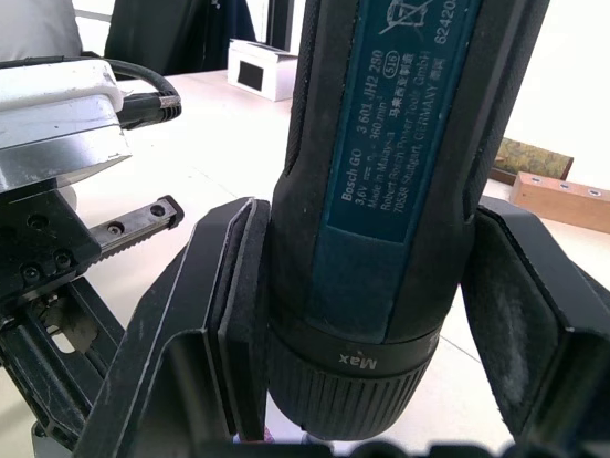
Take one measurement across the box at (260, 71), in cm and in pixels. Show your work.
Physical span ≈ 7.9 cm
Opposite edges: (255, 92), (267, 45)
Apparent span = √((267 − 255)² + (92 − 45)²) = 49 px
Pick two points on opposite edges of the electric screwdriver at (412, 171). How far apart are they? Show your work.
Physical span ≈ 3.2 cm
Opposite edges: (290, 132), (480, 193)
Apparent span = √((480 − 290)² + (193 − 132)²) = 200 px
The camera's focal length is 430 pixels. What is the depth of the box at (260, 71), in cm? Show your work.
Distance = focal length × physical span ÷ apparent span = 430 × 7.9 ÷ 49 = 69.3 cm
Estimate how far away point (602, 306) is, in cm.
6.0
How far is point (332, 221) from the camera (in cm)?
7.0
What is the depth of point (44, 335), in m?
0.13
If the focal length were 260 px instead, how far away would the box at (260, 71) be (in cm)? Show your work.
Distance = focal length × physical span ÷ apparent span = 260 × 7.9 ÷ 49 = 41.9 cm
